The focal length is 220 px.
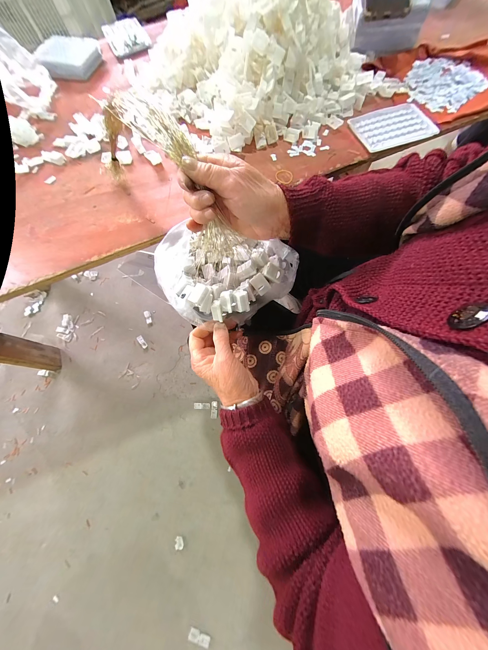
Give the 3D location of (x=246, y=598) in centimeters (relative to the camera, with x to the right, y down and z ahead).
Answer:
(0.7, 72.7, 58.3)

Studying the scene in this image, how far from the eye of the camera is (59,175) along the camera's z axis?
1.395 ft

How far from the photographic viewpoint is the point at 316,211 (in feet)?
0.78

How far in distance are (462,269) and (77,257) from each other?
46.3 cm

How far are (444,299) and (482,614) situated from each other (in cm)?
15.4

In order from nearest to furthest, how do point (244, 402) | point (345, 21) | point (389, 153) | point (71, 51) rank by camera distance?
point (244, 402) < point (389, 153) < point (345, 21) < point (71, 51)

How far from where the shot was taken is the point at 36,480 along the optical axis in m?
0.73

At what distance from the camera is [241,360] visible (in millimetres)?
369

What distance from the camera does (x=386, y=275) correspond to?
9.01 inches

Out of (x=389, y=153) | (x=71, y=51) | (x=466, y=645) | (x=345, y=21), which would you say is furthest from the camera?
(x=71, y=51)

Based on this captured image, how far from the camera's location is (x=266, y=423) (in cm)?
25.2

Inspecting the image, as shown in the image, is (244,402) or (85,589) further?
(85,589)

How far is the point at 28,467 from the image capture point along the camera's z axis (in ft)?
2.45

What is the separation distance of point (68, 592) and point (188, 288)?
39.09 inches

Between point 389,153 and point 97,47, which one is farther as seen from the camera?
point 97,47

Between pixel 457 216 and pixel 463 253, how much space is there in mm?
37

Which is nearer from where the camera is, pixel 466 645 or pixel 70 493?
pixel 466 645

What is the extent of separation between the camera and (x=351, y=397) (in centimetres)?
13.5

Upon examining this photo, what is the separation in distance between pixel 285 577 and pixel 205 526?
614 millimetres

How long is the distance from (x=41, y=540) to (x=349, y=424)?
107.2 centimetres

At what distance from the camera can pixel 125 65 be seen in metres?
0.53

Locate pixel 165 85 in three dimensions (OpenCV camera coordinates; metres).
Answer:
(-0.161, -0.494, 0.453)

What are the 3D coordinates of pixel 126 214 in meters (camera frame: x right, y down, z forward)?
(-0.199, -0.187, 0.373)
